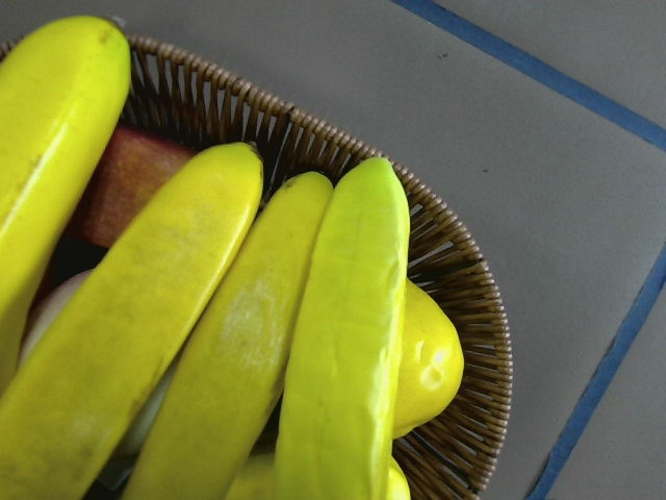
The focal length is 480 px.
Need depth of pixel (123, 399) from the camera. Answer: 14.8 cm
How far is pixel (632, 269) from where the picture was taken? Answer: 25.8 cm
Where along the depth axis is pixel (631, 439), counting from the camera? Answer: 26.1 cm
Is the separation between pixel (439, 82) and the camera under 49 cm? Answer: yes
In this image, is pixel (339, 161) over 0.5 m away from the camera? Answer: no
